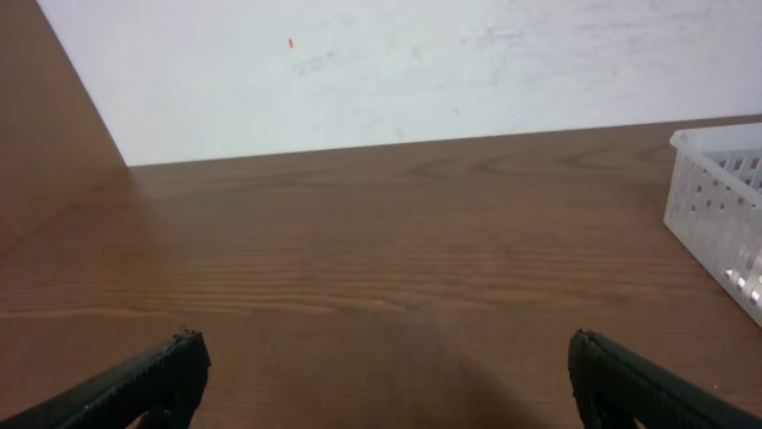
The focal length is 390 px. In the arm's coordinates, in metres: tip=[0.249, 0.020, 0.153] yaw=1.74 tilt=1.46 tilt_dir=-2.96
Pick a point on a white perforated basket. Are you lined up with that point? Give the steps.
White perforated basket: at (712, 215)
Going straight down, the gripper lands: below the picture
Error right in the picture ~ 0.244 m
Error up in the picture ~ 0.188 m
Picture right, in the arm's axes = (cos(yaw), sin(yaw)) = (cos(1.74), sin(1.74)) = (-0.168, 0.986)
Picture up, in the arm's axes = (-sin(yaw), cos(yaw)) = (-0.986, -0.168)
Move = error right * picture right + error up * picture up = 0.244 * (-0.168, 0.986) + 0.188 * (-0.986, -0.168) = (-0.226, 0.209) m
Goal = tip + move = (0.249, 0.020) + (-0.226, 0.209) = (0.023, 0.229) m
Distance to move = sqrt((-0.226)**2 + 0.209**2) = 0.308 m
Lined up (within 0.02 m)? 0.308 >= 0.02, so no
